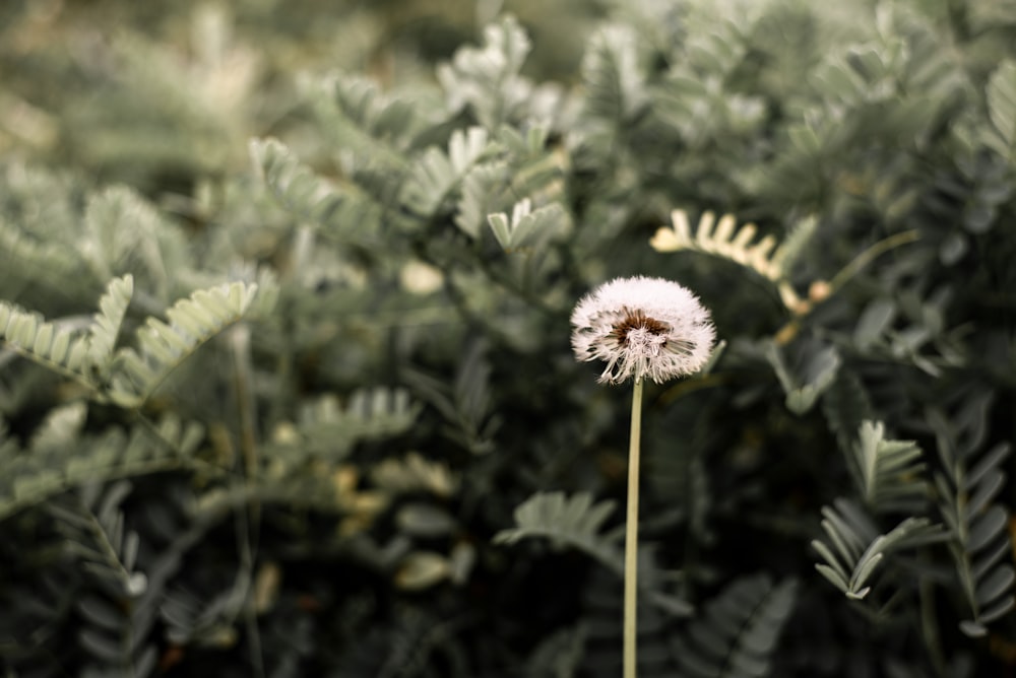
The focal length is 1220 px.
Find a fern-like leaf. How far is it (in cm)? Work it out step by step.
Location: (739, 246)
Edges: (659, 227), (794, 260)
Span in the image = √((794 - 659)² + (260 - 227)²) = 139 px
True span ≈ 4.3 cm
Distance = focal length × true span / span in the image = 1220 × 4.3 / 139 = 37.7 cm
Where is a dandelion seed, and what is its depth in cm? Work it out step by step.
Location: (642, 330)
Edges: (572, 324), (715, 336)
Span in the image = √((715 - 572)² + (336 - 324)²) = 144 px
True span ≈ 3.8 cm
Distance = focal length × true span / span in the image = 1220 × 3.8 / 144 = 32.2 cm
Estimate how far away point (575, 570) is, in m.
0.431
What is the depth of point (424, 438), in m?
0.456
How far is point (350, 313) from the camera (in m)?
0.427
